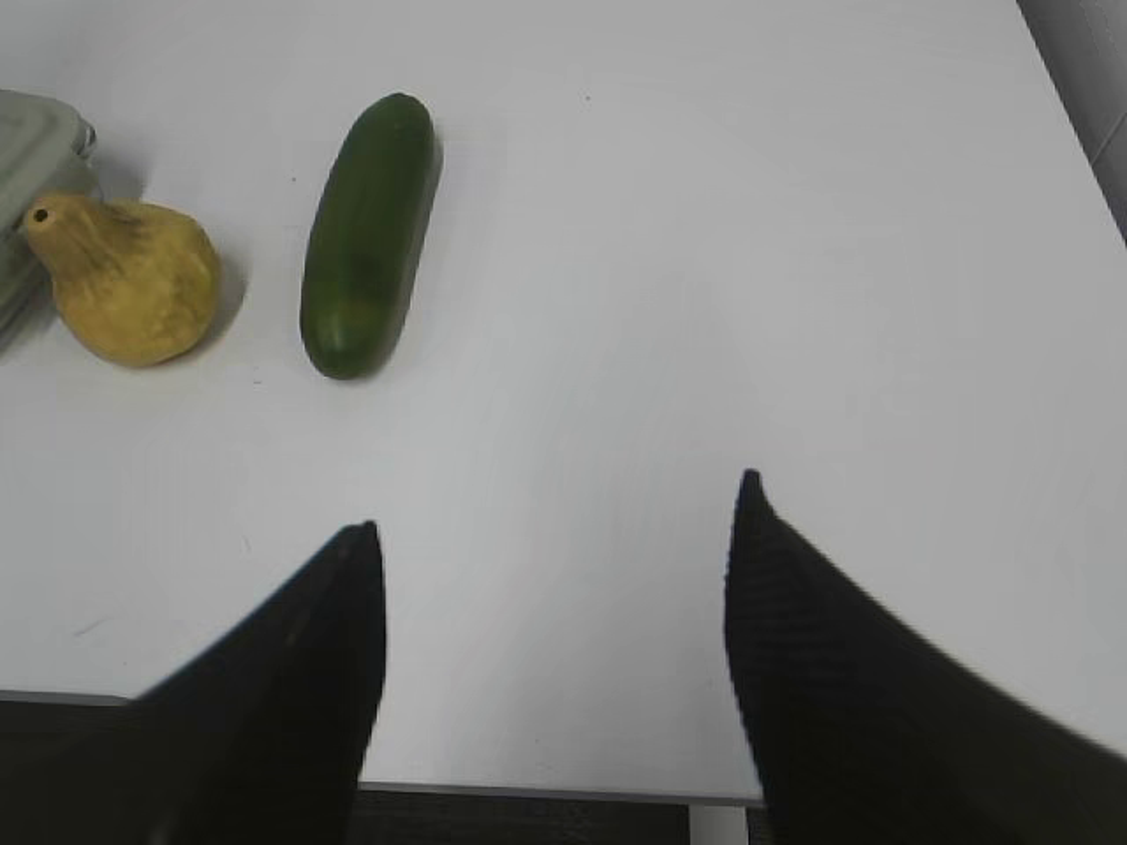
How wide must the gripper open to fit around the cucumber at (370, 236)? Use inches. Approx. 2.2 in
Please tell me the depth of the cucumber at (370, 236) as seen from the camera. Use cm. Approx. 40.4 cm
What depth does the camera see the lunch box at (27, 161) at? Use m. Approx. 0.394 m
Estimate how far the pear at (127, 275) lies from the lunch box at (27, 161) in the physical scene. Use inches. Approx. 3.5 in
